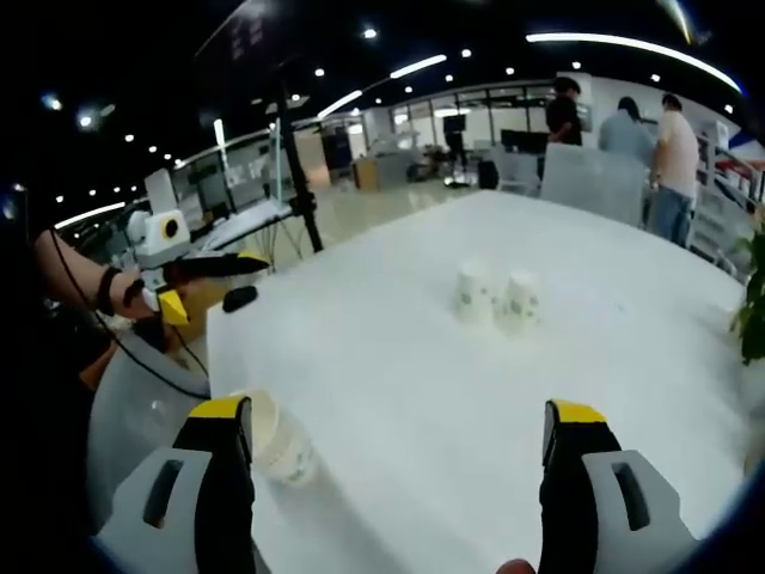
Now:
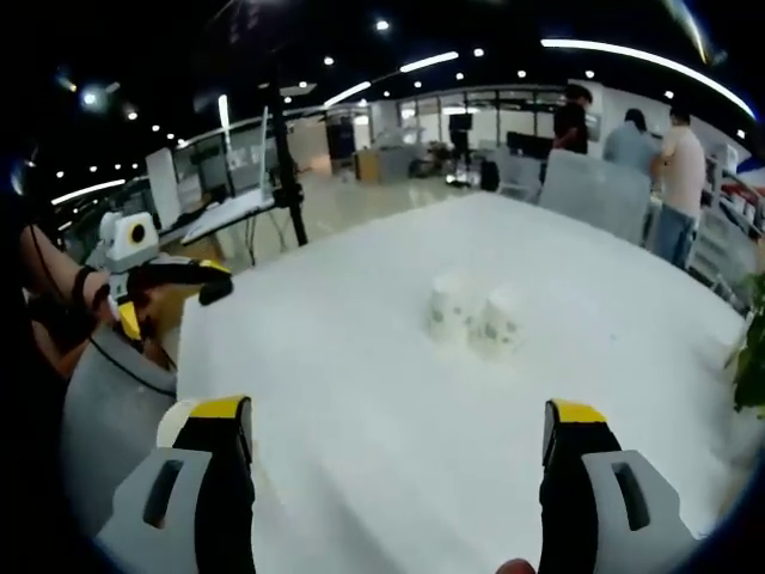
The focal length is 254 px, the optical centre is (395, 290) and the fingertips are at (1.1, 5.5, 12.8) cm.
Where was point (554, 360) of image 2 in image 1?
[570, 333]
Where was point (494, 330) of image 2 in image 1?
[519, 306]
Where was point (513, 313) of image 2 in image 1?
[535, 289]
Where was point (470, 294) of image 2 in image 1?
[492, 277]
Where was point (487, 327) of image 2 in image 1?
[512, 303]
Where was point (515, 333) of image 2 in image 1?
[537, 307]
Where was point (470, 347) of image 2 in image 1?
[496, 325]
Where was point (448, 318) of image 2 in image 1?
[476, 299]
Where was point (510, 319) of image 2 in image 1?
[533, 294]
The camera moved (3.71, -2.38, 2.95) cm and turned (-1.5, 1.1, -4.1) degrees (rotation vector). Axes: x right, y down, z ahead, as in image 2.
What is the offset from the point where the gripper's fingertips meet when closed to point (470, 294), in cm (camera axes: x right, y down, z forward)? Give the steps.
Match in image 1: (492, 277)
Lens distortion: too large to triangulate
Depth ≈ 30.5 cm
Right of the camera ≈ 9.3 cm
Down from the camera ≈ 0.5 cm
From the fingertips = (right, down, depth) - fingertips = (9.3, 0.5, 30.5) - (1.1, 5.5, 12.8) = (8.2, -5.0, 17.7) cm
Between the fingers? no
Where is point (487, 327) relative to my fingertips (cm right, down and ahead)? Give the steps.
Match in image 1: (512, 303)
Lens distortion: small
Corrected for the turn = (512, 303) rotated by (1.5, -1.1, 4.1) degrees = (505, 304)
Parallax in y = 304 - 327 = -23 px
Pixels from centre = 304 - 290 = 14 px
Depth = (focal length × move down - pixels from centre × move ahead) / parallax = (254 × (-2.38) - 14 × 2.95) / (-23) = (-604.52 - 41.3) / (-23) = -645.82 / (-23) = 28.1 cm
Right of the camera ≈ 10.7 cm
Down from the camera ≈ 4.3 cm
From the fingertips = (right, down, depth) - fingertips = (10.7, 4.3, 28.1) - (1.1, 5.5, 12.8) = (9.6, -1.2, 15.3) cm
Between the fingers? no
